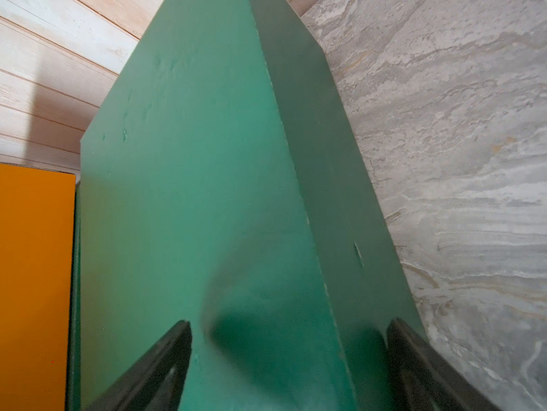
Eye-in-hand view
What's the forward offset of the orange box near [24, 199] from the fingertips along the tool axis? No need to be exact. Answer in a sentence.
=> The axial distance from the jaws to the orange box is 15cm.
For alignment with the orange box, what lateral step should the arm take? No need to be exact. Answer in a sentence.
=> Measured left/right from the fingertips, the orange box sits 28cm left.
